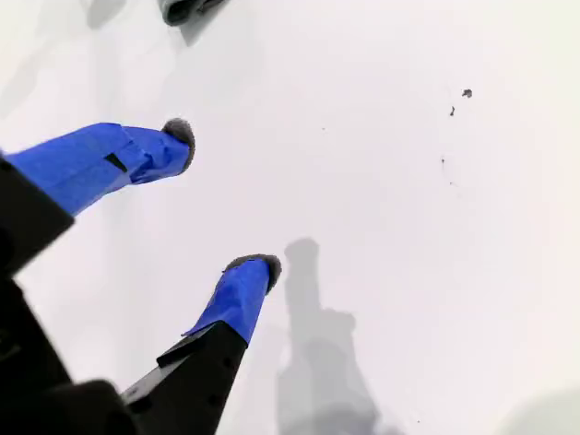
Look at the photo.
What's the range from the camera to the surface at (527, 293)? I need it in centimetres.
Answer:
15.3 centimeters
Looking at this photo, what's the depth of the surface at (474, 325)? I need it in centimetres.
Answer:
16.2 centimeters
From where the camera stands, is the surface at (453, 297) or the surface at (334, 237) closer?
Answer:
the surface at (453, 297)
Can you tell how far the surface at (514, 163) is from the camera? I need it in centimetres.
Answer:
16.2 centimeters
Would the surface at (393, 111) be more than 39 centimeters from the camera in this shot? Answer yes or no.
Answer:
no
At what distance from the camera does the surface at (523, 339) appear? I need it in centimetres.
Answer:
15.3 centimeters
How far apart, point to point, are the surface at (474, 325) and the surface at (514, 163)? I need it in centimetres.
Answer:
6.5 centimeters
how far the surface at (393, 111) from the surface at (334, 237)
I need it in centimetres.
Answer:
6.5 centimeters
